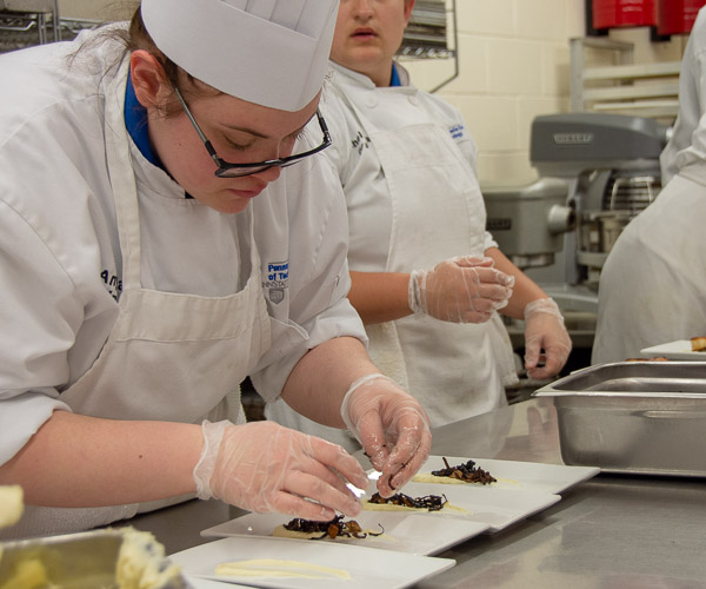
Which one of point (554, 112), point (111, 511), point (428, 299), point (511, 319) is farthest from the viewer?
point (554, 112)

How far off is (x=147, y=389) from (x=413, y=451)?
1.21 ft

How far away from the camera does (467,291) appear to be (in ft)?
6.52

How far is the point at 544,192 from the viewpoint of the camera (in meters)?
3.18

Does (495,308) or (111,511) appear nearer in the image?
(111,511)

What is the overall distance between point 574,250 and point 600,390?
1994 mm

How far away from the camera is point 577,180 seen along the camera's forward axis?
3.47 m

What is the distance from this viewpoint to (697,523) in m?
1.20

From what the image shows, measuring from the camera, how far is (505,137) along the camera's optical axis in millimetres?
4023

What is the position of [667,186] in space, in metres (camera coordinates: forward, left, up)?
(2.65, -0.88, 0.30)

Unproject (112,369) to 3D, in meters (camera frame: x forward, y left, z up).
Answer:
(1.22, 0.31, -0.10)

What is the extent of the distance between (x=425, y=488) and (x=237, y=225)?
18.5 inches

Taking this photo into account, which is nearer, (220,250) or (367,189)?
(220,250)

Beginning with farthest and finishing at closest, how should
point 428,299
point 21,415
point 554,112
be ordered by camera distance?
point 554,112
point 428,299
point 21,415

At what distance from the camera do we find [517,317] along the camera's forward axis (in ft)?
8.04

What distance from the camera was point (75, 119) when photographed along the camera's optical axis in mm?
1168

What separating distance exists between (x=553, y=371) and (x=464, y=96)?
77.5 inches

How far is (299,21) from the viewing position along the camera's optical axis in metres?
1.18

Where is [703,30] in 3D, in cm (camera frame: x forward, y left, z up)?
(261, -96, 73)

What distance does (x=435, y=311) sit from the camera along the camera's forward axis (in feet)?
6.69

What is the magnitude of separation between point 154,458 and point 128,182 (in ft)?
1.16

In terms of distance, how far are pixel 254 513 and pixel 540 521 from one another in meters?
0.38

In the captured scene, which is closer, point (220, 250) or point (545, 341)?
point (220, 250)
